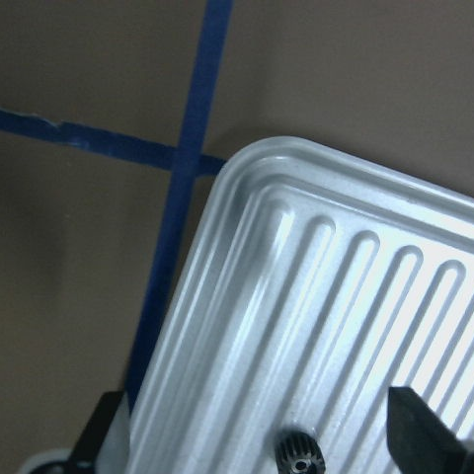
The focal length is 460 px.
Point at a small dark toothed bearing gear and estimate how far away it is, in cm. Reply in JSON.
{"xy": [298, 457], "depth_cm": 20.2}
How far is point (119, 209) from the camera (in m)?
0.189
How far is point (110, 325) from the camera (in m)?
0.200
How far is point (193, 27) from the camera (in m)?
0.174
